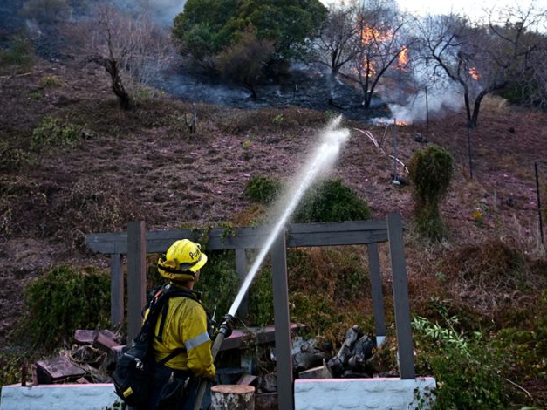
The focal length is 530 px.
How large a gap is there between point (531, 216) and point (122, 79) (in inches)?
546

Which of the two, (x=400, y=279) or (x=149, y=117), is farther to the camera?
(x=149, y=117)

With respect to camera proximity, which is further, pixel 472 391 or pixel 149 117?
pixel 149 117

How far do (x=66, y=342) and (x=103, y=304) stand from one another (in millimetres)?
731

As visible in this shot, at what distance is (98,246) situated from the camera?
6.68m

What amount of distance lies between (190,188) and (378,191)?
4.87 metres

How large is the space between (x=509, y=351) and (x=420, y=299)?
1.88 metres

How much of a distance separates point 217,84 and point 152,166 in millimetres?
9815

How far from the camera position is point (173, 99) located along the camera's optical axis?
20.4 m

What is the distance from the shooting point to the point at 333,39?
23.9 meters

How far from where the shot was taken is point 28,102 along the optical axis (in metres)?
17.9

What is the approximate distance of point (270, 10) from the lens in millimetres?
24443

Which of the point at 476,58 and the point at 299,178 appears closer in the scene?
the point at 299,178

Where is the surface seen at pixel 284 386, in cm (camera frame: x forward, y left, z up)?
(519, -11, -177)

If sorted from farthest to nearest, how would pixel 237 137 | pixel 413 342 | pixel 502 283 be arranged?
pixel 237 137 → pixel 502 283 → pixel 413 342

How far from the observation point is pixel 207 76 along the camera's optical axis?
24055mm

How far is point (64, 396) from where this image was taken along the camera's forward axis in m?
5.43

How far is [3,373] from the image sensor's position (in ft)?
22.3

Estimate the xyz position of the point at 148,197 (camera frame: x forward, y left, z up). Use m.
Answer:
(12.76, 2.96, 0.18)

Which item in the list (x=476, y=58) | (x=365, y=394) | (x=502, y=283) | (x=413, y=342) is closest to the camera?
(x=365, y=394)

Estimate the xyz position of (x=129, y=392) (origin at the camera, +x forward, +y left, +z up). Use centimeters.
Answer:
(367, 98, -128)

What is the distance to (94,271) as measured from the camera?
851 cm

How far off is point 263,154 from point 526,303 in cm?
932
